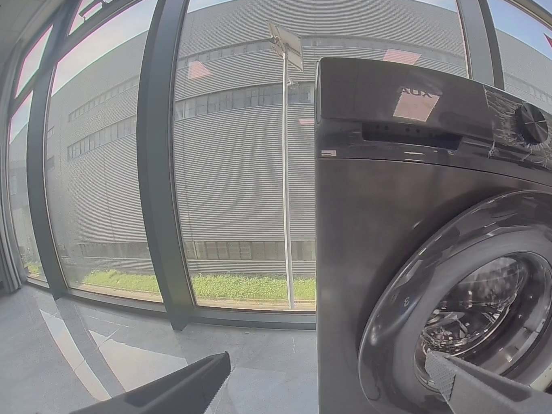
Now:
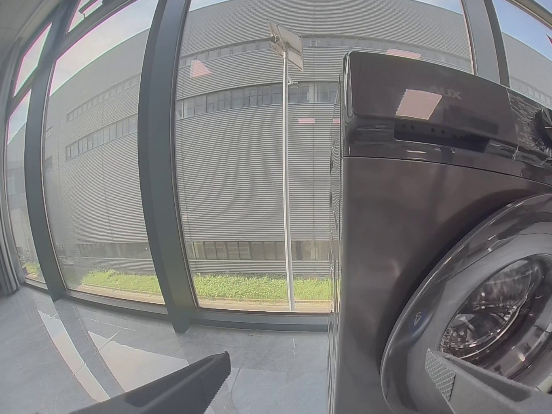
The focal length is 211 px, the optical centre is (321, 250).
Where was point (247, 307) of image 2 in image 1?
[244, 305]
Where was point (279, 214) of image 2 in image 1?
[279, 214]
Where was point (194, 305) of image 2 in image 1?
[192, 303]
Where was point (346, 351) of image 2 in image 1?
[326, 347]
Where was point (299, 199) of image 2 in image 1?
[299, 199]
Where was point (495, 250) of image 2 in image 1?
[473, 247]
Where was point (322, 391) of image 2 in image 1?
[315, 389]
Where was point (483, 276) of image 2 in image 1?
[462, 273]
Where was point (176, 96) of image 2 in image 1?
[174, 97]
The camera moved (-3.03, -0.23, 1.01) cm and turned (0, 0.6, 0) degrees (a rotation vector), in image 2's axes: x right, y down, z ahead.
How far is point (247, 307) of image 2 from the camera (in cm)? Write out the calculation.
Same point in image 1: (244, 305)
Lens distortion: small
Corrected for the turn = (244, 305) rotated by (0, -0.6, 0) degrees = (241, 305)
Shift in x = 241 - 247 = -6 px, too small to triangulate
Estimated depth ≈ 97.9 cm
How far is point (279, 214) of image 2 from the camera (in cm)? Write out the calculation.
Same point in image 1: (279, 214)
Lens distortion: small
Corrected for the turn = (279, 214) rotated by (0, -0.6, 0) degrees = (277, 214)
Shift in x = 277 - 279 = -2 px, too small to triangulate
Estimated depth ≈ 84.1 cm
